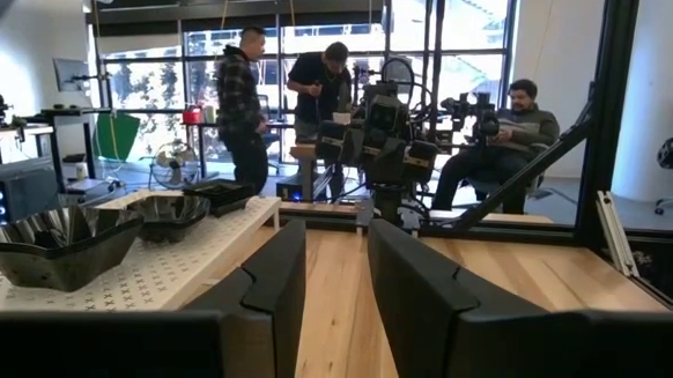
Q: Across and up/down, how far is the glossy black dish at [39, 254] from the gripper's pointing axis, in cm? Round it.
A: left: 18 cm; down: 8 cm
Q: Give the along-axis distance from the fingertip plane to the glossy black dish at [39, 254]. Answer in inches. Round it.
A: 4 in
